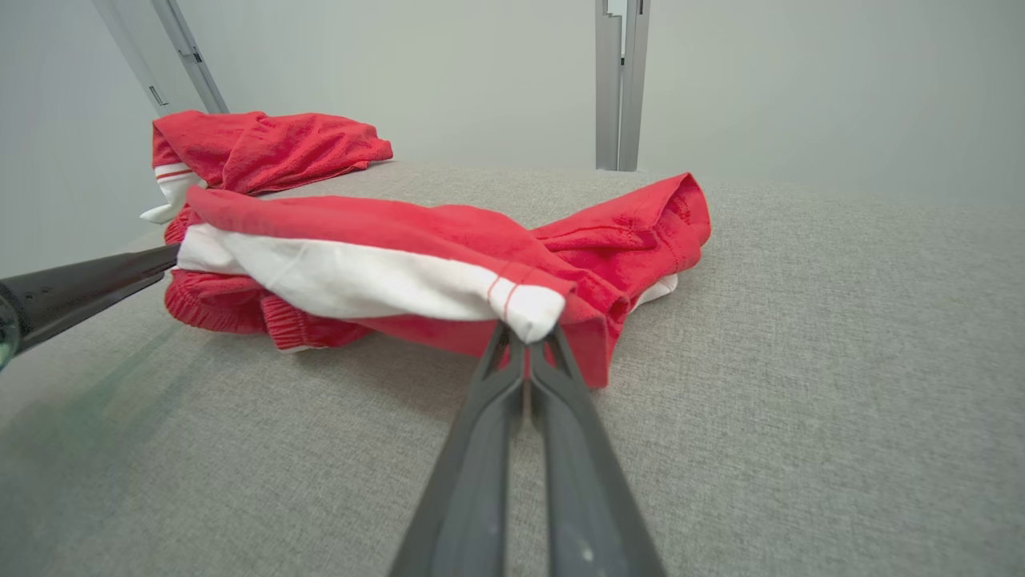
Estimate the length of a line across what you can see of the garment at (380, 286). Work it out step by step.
Real size: about 26.6 cm
Edges: (166, 292), (675, 279)
Apparent size = sqrt((675 - 166)^2 + (292 - 279)^2) = 509 px
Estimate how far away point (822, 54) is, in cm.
48.6
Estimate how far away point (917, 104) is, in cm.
47.2
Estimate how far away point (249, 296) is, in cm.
20.5
